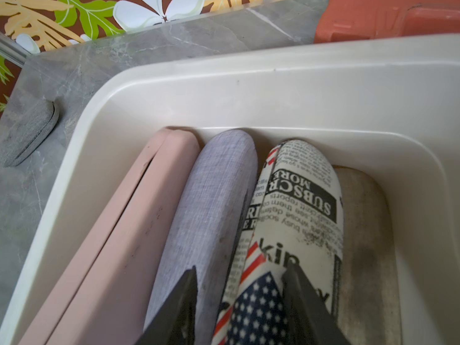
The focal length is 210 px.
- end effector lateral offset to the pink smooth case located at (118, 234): 7 centimeters to the left
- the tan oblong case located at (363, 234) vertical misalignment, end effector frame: 2 centimeters down
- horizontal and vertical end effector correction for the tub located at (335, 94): 5 centimeters to the right, then 7 centimeters up
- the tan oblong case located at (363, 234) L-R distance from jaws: 9 centimeters to the right
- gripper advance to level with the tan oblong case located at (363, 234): 5 centimeters
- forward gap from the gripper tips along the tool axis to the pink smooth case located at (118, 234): 3 centimeters
